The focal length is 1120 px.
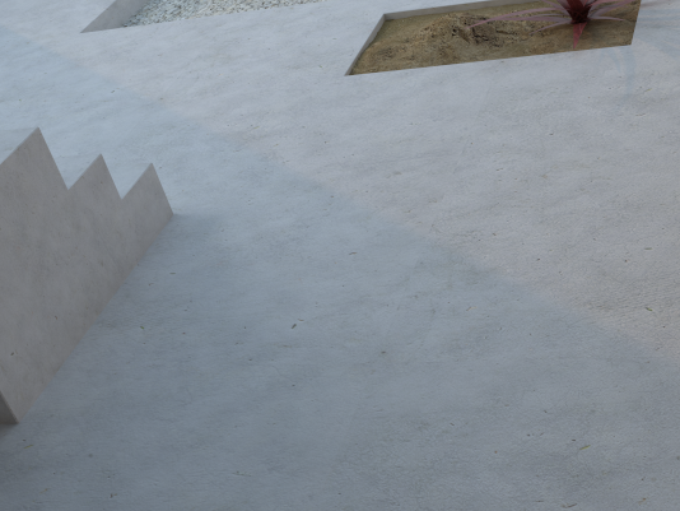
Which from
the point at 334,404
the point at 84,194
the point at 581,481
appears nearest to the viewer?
the point at 581,481

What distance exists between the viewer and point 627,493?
2.05 m

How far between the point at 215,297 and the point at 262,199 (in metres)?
0.50

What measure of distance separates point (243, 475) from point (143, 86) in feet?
8.00

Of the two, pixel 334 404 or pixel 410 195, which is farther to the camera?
pixel 410 195

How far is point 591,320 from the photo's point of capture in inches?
98.9

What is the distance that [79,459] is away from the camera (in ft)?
8.51

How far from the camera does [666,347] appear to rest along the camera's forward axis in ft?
7.76

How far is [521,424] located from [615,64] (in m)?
1.69

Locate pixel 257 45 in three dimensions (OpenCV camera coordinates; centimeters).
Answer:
(-32, -83, 454)

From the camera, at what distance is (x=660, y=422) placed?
7.15 feet

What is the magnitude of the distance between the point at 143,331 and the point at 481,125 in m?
1.22

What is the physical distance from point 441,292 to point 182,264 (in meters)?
0.83

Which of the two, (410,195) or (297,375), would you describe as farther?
(410,195)

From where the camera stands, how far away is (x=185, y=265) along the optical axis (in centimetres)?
321

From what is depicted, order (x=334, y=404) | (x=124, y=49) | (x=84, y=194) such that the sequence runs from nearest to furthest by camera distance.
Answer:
(x=334, y=404)
(x=84, y=194)
(x=124, y=49)

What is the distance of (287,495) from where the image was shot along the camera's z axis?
2.30 m

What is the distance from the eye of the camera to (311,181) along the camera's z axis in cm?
344

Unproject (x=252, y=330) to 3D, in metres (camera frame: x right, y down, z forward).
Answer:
(-0.22, 0.19, 2.85)

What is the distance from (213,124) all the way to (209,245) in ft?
2.76

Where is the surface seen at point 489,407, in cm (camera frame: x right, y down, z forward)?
(32, 32, 236)

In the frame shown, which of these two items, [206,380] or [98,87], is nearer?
[206,380]

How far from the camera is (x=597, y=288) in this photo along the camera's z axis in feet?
8.55
